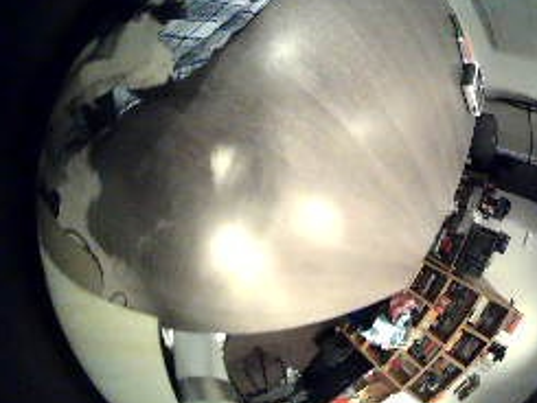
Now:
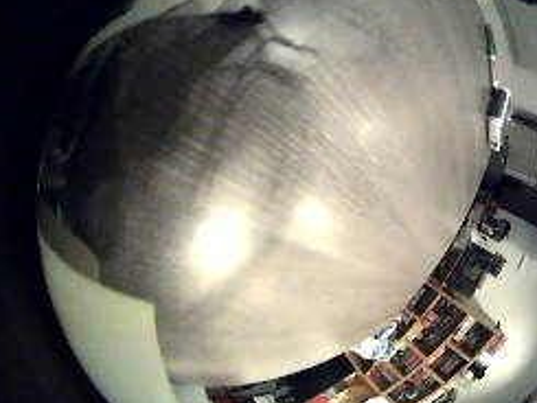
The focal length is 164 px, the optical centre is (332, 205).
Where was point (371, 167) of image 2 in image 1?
[372, 87]
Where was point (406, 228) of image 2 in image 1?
[404, 146]
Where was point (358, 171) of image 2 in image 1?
[366, 87]
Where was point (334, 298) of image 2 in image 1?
[359, 191]
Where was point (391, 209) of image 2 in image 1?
[389, 121]
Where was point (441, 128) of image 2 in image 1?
[414, 79]
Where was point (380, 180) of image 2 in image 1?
[378, 97]
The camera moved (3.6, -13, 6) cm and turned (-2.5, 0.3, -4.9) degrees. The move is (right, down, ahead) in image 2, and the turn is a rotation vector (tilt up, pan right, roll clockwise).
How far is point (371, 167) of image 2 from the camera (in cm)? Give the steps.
Same point in image 1: (372, 87)
Lens distortion: too large to triangulate
Depth ≈ 11.8 cm
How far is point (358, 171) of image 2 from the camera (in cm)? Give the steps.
Same point in image 1: (366, 87)
Lens distortion: too large to triangulate
Depth ≈ 11.3 cm
